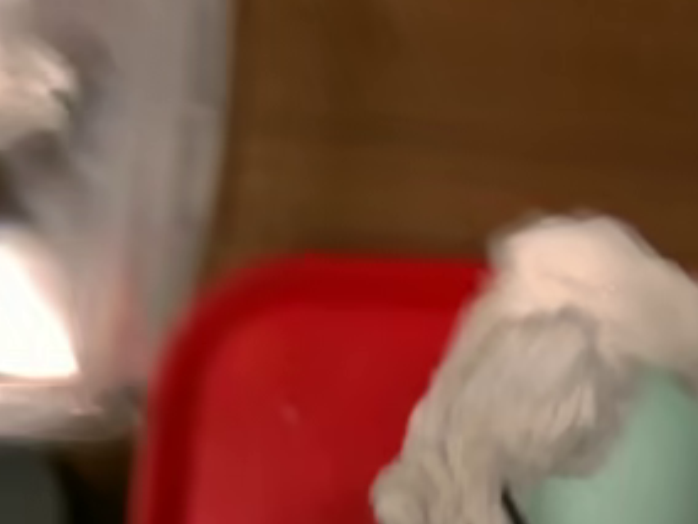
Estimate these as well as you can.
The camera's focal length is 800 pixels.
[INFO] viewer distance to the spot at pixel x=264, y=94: 28.0 cm
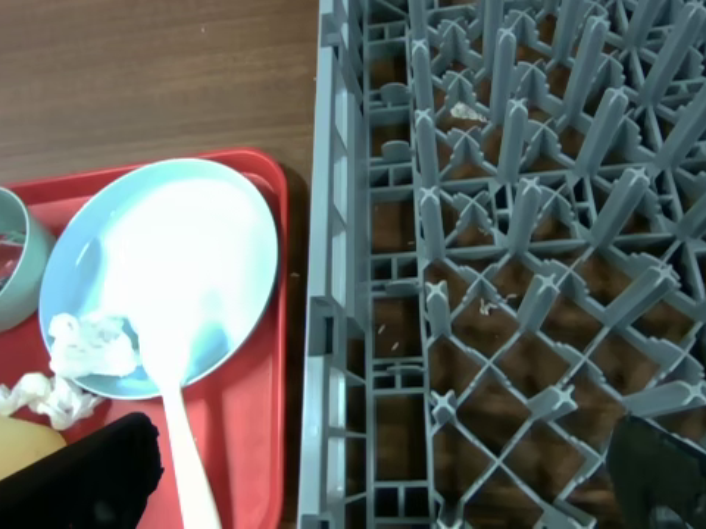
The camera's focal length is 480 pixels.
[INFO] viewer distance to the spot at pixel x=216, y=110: 42.5 cm
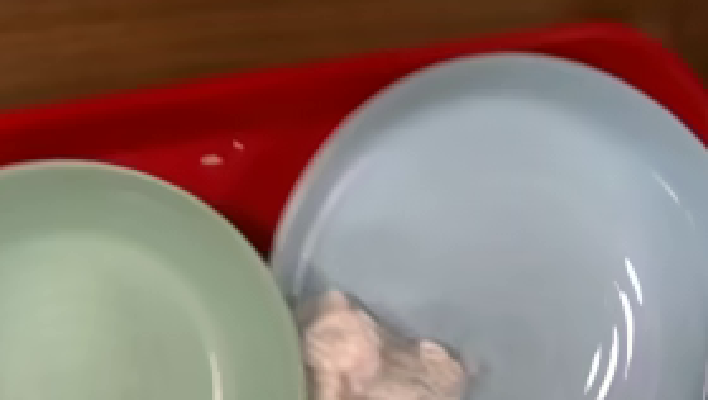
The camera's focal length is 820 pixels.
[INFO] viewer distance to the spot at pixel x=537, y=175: 29.0 cm
